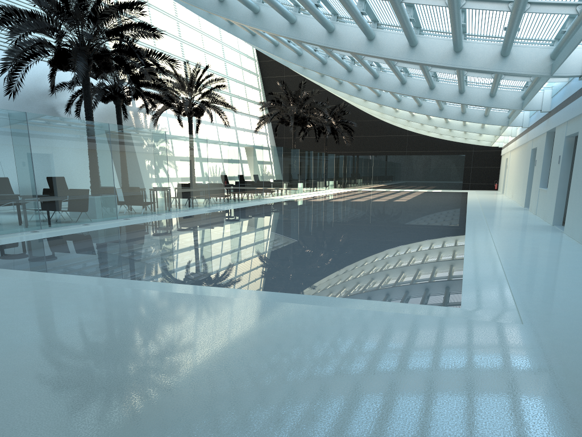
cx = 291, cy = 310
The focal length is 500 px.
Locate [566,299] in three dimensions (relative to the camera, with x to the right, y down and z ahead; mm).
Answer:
(3090, -126, 5548)

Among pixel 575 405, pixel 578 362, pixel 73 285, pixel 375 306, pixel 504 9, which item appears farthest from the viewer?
pixel 504 9

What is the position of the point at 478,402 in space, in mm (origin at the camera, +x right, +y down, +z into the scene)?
(1156, 566, 3058)

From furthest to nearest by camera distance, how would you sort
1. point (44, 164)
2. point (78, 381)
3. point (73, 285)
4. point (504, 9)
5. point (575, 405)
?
point (44, 164) > point (504, 9) > point (73, 285) > point (78, 381) > point (575, 405)

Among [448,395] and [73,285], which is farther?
[73,285]

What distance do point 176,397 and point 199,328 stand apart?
142 centimetres

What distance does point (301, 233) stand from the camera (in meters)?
11.9

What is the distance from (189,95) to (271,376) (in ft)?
81.0

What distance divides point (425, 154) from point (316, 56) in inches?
1031

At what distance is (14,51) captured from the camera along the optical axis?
13.1 m

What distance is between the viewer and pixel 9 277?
6601mm

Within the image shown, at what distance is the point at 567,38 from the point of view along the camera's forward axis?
8.54 metres

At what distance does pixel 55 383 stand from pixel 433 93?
1642 cm

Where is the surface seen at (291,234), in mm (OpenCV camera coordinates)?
(20, -1801, 11651)

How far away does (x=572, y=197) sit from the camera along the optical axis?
36.6ft

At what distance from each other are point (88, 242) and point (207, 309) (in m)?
6.26

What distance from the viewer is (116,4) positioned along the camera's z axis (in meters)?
13.7

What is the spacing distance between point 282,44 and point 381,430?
53.0ft

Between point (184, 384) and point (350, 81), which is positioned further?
point (350, 81)

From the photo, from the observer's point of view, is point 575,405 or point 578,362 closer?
point 575,405

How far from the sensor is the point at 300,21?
37.7ft

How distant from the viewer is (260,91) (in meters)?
42.0

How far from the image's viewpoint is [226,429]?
2.73 m
